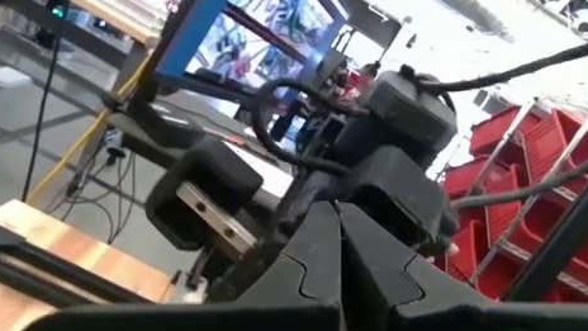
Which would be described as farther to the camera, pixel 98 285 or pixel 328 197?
pixel 98 285

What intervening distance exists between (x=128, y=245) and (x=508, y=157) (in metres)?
2.132

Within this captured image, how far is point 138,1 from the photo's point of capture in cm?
209.3

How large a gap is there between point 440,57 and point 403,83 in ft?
15.125

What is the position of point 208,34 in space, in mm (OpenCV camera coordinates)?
(-184, -282, 876)

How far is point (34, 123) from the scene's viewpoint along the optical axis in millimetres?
2836

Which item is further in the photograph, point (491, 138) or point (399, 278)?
point (491, 138)

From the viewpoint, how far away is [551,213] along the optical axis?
1865 millimetres

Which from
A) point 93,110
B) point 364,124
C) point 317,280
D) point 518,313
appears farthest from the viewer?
point 93,110

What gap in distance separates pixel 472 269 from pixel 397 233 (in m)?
2.076

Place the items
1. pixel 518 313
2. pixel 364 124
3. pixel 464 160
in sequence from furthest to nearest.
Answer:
pixel 464 160
pixel 364 124
pixel 518 313

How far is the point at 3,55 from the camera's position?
2771 millimetres

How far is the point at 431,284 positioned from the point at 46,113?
3537 millimetres

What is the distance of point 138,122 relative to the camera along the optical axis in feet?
3.138

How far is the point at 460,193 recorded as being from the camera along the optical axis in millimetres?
2454

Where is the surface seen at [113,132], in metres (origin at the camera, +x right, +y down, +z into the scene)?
(-0.438, -0.081, 0.997)

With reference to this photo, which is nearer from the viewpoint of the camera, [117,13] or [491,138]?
[117,13]

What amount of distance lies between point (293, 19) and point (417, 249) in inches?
39.74

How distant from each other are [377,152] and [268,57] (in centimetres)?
96.8

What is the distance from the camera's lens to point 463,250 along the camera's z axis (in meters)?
2.194

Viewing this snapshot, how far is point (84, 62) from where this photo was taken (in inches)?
138.23

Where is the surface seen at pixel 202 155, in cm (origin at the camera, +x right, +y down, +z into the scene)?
(-4.6, -0.5, 20.5)

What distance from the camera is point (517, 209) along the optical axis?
187.0cm
